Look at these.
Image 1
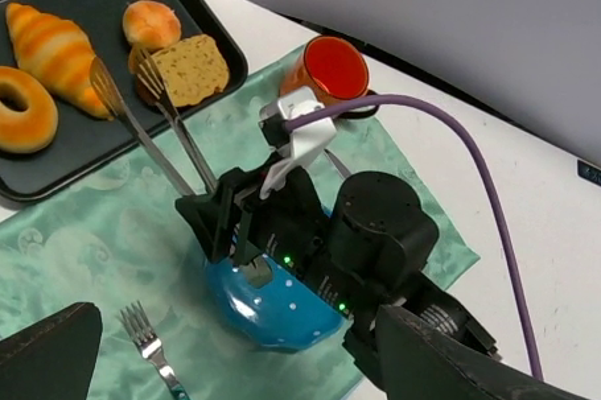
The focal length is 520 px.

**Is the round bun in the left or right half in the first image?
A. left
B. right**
A

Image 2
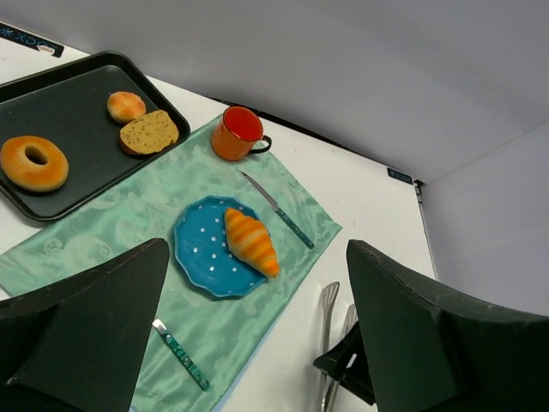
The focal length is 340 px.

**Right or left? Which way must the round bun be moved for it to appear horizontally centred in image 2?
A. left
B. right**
B

